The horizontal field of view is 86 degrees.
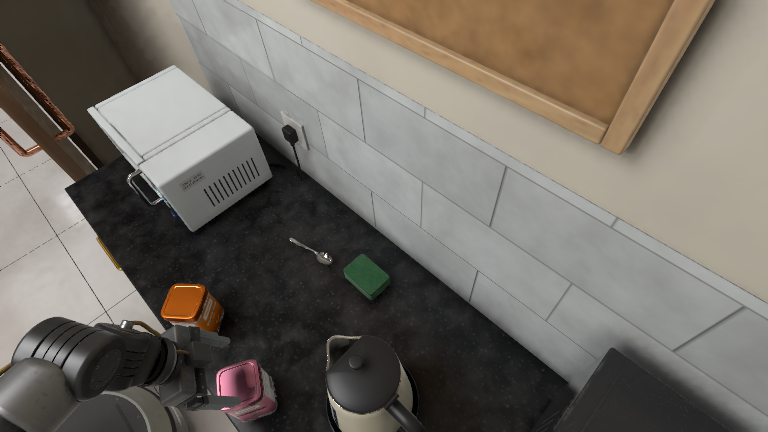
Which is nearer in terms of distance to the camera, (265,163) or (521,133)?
(521,133)

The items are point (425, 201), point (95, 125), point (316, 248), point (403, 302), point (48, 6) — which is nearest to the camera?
point (425, 201)

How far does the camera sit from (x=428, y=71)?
22.37 inches

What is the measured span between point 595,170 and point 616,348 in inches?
13.18

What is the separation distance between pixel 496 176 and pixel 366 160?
0.340 metres

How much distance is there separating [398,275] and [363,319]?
134mm

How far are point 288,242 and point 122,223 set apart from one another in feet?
1.539

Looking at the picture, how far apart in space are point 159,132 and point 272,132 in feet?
0.949

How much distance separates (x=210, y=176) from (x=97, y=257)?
1.548 m

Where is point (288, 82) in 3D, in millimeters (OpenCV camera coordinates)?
(-209, -292, 908)

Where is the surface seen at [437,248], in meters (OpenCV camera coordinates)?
(0.114, 0.069, 0.883)

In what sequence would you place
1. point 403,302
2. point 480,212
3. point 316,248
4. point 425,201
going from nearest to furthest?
point 480,212 < point 425,201 < point 403,302 < point 316,248

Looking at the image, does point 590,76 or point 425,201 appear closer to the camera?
point 590,76

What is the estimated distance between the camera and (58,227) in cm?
224.1

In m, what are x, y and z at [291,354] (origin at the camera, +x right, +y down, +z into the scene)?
(-0.198, 0.296, 0.887)

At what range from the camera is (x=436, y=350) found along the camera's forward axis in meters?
0.876

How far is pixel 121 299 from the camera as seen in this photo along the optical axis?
1.967 metres

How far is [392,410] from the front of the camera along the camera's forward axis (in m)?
0.624

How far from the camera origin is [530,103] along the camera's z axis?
448 millimetres

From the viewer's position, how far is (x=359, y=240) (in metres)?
1.047

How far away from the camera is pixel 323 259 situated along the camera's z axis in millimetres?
1017

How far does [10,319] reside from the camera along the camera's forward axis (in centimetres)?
193.7

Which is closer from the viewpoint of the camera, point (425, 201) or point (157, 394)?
point (425, 201)
